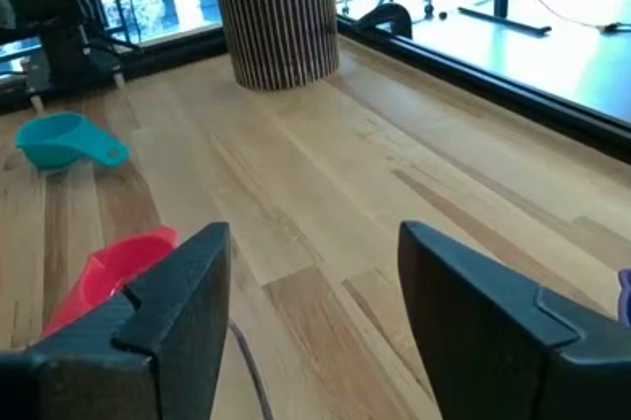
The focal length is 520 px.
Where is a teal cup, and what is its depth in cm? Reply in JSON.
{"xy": [68, 144], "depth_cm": 48.3}
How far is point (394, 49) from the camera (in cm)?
64.1
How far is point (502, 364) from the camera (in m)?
0.07
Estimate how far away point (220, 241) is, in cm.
9.2
